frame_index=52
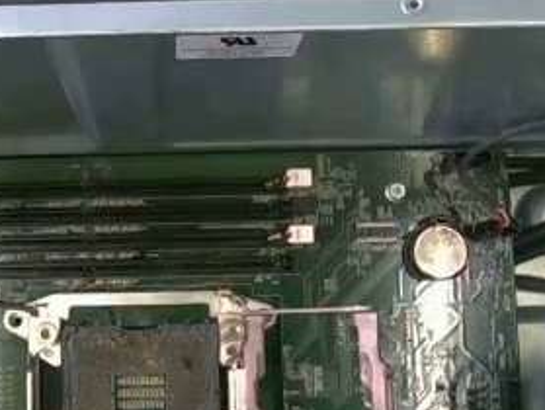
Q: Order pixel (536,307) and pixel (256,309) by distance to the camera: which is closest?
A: pixel (256,309)
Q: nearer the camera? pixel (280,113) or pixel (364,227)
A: pixel (280,113)
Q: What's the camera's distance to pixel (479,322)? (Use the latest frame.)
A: around 30.9 cm
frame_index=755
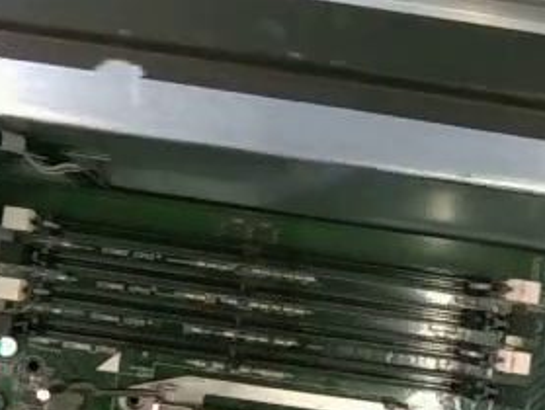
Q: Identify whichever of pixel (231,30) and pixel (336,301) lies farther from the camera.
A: pixel (336,301)
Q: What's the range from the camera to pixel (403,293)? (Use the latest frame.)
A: around 24.7 cm
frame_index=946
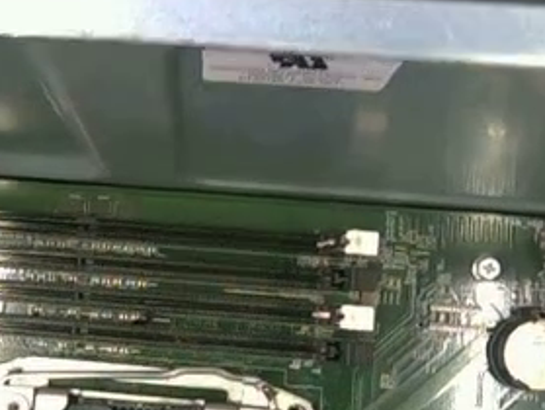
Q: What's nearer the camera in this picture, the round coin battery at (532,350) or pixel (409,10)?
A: pixel (409,10)
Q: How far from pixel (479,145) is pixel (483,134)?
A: around 0.8 cm
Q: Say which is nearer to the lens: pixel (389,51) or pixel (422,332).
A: pixel (389,51)
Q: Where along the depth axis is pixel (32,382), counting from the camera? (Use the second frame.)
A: around 22.6 cm
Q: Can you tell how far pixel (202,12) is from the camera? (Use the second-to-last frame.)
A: around 9.1 cm
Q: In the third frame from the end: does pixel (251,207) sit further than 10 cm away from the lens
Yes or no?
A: yes
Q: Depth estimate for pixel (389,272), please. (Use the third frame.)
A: around 23.7 cm
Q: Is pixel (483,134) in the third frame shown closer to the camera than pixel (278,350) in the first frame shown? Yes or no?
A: yes
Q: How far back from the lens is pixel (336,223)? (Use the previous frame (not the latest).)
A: around 24.6 cm
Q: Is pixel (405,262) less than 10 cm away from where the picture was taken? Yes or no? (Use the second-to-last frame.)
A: no
